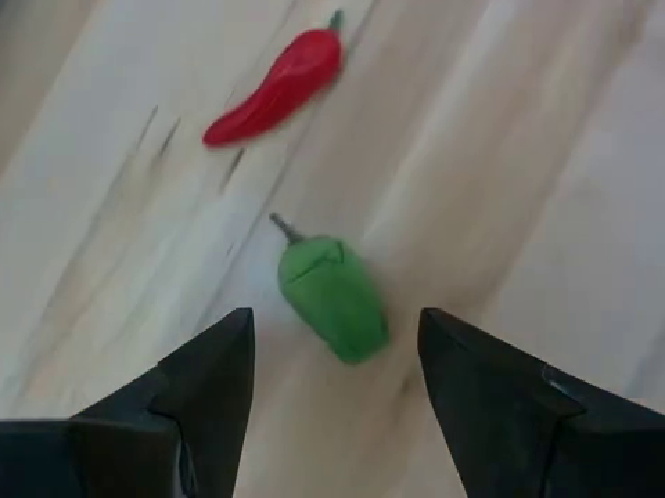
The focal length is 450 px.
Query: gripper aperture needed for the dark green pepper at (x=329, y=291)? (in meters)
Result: 0.023 metres
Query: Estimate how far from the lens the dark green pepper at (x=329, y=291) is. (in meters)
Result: 0.122 metres
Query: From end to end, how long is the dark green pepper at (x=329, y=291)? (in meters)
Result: 0.039 metres
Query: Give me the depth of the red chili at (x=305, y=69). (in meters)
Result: 0.142 metres
